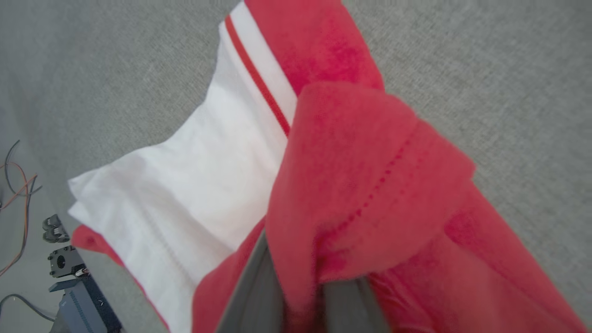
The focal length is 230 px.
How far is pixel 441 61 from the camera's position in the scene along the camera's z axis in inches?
3.78

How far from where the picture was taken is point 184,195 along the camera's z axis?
119 mm

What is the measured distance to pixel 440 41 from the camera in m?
0.097

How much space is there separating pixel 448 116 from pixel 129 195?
6.00 inches

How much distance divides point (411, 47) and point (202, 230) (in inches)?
5.14

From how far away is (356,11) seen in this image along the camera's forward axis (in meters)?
0.106

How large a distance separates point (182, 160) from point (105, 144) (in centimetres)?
7.4

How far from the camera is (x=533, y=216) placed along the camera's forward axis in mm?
84

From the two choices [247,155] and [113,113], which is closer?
[247,155]

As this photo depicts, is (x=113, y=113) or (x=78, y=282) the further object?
(x=78, y=282)

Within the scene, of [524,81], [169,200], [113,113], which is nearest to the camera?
[524,81]

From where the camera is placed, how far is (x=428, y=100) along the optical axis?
0.316 feet

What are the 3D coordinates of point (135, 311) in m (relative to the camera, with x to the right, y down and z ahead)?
(-0.106, 0.098, 0.148)

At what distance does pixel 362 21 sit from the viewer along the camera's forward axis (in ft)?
0.346

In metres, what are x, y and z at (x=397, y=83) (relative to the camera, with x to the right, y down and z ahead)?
(0.046, -0.036, 0.100)

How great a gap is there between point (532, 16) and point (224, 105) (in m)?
0.143

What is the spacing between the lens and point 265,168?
11.0cm
